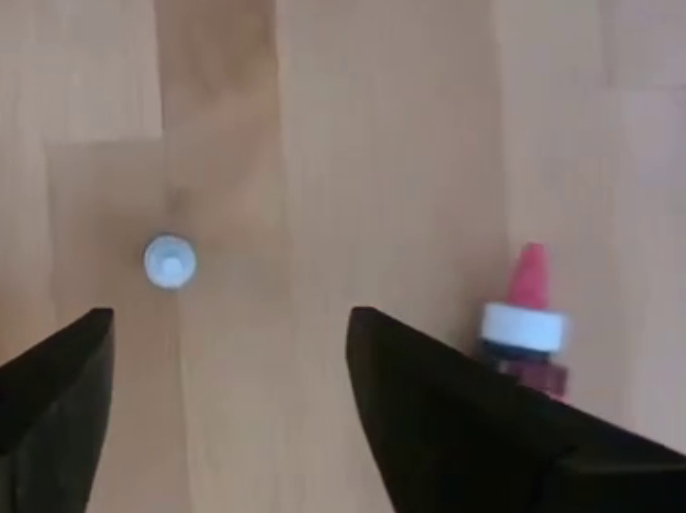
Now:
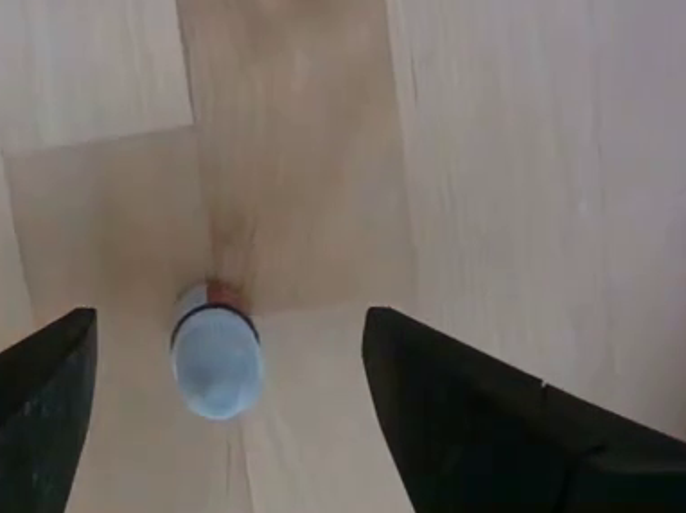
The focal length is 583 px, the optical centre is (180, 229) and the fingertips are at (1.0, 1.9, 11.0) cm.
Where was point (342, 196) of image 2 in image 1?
[247, 189]
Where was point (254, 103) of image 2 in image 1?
[199, 131]
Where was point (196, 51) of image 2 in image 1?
[168, 95]
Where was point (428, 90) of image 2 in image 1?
[299, 133]
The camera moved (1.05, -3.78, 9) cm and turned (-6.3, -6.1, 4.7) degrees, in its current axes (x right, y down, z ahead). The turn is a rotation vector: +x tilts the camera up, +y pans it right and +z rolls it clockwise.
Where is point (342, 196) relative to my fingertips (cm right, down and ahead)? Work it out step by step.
Match in image 1: (247, 189)
Lens distortion: small
Without the rotation = (247, 189) rotated by (6.3, 6.1, -4.7) degrees = (306, 114)
Shift in y = 114 - 196 = -82 px
Pixels from centre = 114 - 229 = -115 px
Depth = (focal length * move down - pixels from centre * move ahead) / shift = (583 * (-3.78) - (-115) * 9) / (-82) = (-2203.74 - (-1035)) / (-82) = -1168.74 / (-82) = 14.3 cm
Right of the camera = (x - centre x) * depth / focal length = (342 - 180) * 14.3 / 583 = 4.0 cm
Down from the camera = (y - centre y) * depth / focal length = (196 - 229) * 14.3 / 583 = -0.8 cm
Offset = (right, down, depth) - fingertips = (4.0, -0.8, 14.3) - (1.0, 1.9, 11.0) = (3.0, -2.7, 3.3) cm
Is that point where the fingertips would close? no
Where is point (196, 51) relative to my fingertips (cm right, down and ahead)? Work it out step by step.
Match in image 1: (168, 95)
Lens distortion: small
Without the rotation = (168, 95) rotated by (6.3, 6.1, -4.7) degrees = (217, 24)
Shift in y = 24 - 51 = -27 px
Pixels from centre = 24 - 229 = -205 px
Depth = (focal length * move down - pixels from centre * move ahead) / shift = (583 * (-3.78) - (-205) * 9) / (-27) = (-2203.74 - (-1845)) / (-27) = -358.74 / (-27) = 13.3 cm
Right of the camera = (x - centre x) * depth / focal length = (196 - 180) * 13.3 / 583 = 0.4 cm
Down from the camera = (y - centre y) * depth / focal length = (51 - 229) * 13.3 / 583 = -4.1 cm
Offset = (right, down, depth) - fingertips = (0.4, -4.1, 13.3) - (1.0, 1.9, 11.0) = (-0.6, -6.0, 2.3) cm
Is that point where the fingertips would close? no
